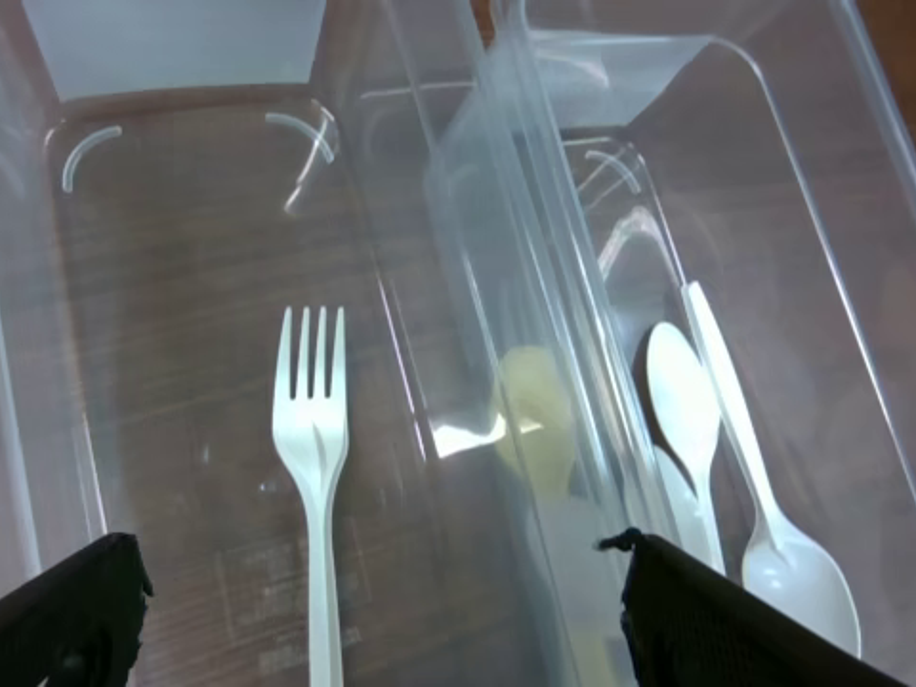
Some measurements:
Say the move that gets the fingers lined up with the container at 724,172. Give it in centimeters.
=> 14.5 cm right and 2.2 cm up to line up with the container at 724,172.
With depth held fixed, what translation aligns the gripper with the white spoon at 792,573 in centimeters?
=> About 16.9 cm right and 12.6 cm down.
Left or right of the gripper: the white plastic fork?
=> That's left.
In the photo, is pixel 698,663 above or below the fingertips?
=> Pixel 698,663 appears below the fingertips in the photo.
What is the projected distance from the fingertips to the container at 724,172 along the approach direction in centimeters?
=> It's 20.0 cm.
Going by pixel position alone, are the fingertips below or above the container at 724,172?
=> In the picture, the fingertips are below the container at 724,172.
